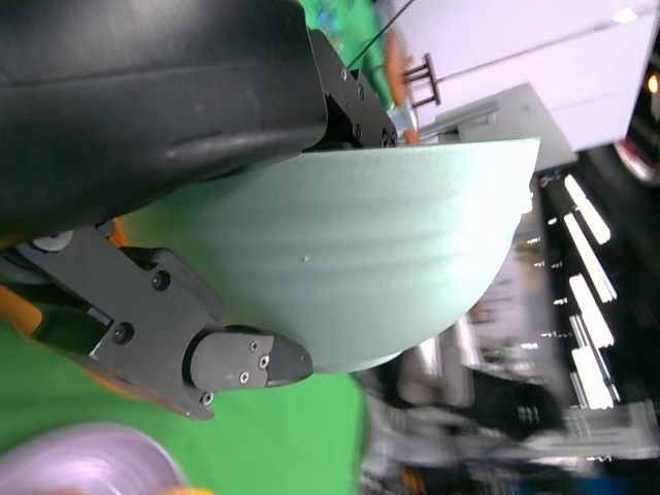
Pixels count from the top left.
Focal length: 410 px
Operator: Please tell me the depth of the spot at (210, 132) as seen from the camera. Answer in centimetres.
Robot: Somewhere near 7.6 centimetres.
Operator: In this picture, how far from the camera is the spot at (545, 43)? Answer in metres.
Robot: Around 1.684 metres.
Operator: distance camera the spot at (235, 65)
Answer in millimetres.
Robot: 77 millimetres or so.
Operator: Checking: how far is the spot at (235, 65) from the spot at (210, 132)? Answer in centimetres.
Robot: They're about 1.4 centimetres apart.
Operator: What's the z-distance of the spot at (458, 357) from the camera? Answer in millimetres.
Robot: I'd say 1799 millimetres.
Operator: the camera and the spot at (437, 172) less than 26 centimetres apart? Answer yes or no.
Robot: yes
